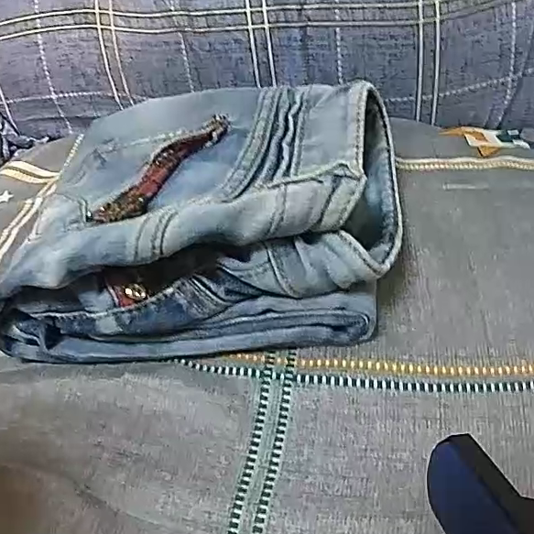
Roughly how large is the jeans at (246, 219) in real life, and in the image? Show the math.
Physical span ≈ 21.2 cm
Endpoints: (28, 236), (398, 208)
Apparent span = √((398 − 28)² + (236 − 208)²) = 371 px
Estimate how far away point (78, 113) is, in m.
0.566
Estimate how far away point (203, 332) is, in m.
0.283
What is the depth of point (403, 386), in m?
0.245
